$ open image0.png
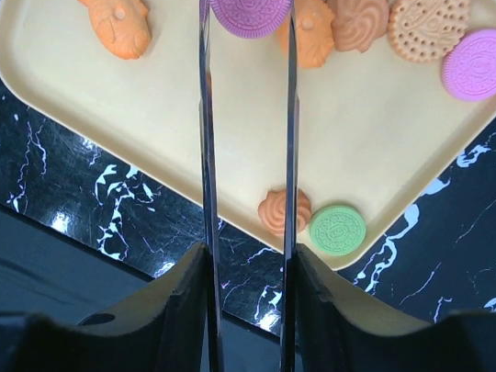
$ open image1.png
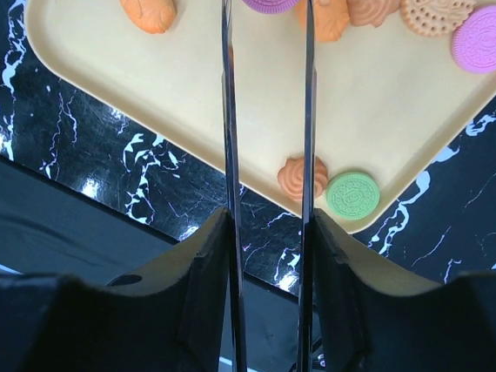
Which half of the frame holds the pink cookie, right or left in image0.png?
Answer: right
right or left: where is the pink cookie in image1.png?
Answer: right
